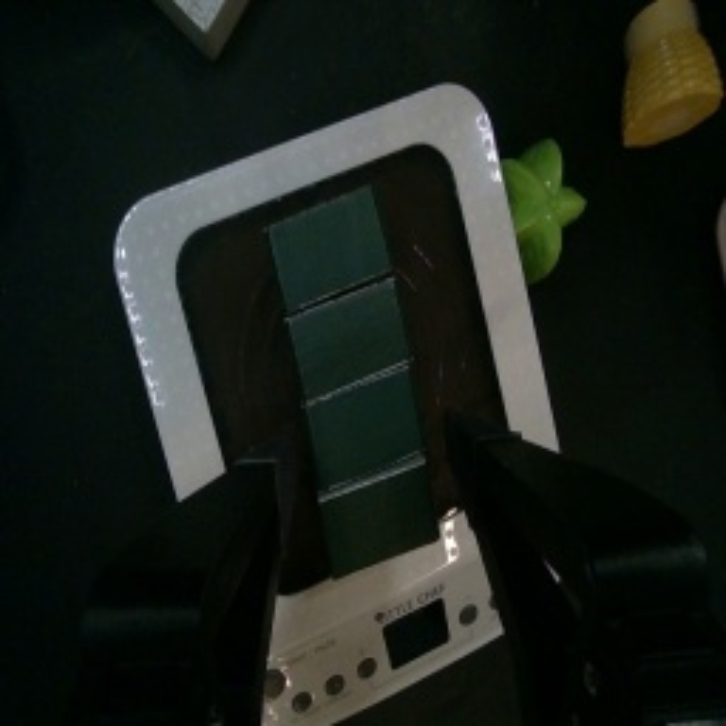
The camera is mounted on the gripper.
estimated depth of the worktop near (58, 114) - 7.8 inches
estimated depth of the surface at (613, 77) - 9.1 inches
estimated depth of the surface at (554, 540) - 3.2 inches
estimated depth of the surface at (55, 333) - 7.9 inches
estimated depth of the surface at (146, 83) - 8.0 inches
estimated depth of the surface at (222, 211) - 7.3 inches
